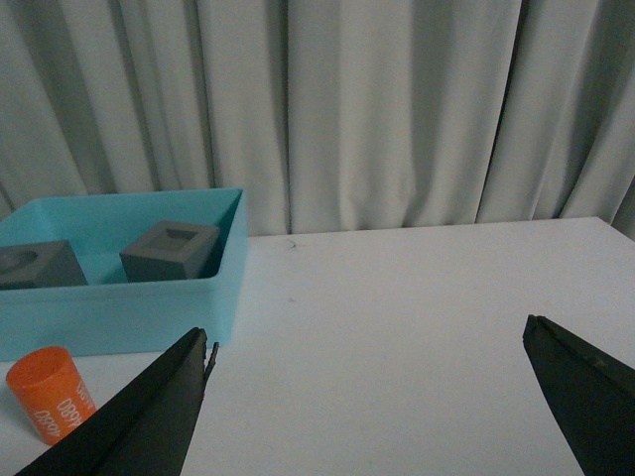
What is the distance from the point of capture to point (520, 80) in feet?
1.80

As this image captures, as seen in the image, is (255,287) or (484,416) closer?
(484,416)

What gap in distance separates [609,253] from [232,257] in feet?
1.90

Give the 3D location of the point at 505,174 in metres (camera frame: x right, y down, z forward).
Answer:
(0.305, -0.112, 0.638)

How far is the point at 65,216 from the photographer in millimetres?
608

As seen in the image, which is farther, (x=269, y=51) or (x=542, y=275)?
(x=542, y=275)

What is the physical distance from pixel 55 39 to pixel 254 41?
0.851 ft

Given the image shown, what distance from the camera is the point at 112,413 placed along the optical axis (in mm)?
70

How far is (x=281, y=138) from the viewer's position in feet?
1.97

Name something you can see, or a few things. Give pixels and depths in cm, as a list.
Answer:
- pleated curtain (397, 99): 56.9 cm

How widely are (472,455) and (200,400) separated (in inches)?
13.20

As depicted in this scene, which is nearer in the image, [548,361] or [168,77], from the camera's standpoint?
[548,361]

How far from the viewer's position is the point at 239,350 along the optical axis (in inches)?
18.18

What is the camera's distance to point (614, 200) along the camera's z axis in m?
0.68

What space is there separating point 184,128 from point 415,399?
1.517 ft

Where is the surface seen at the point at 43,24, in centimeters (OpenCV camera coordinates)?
(-35.3, -28.1, 50.4)

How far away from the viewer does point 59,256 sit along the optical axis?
491mm

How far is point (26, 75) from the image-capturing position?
51.8cm
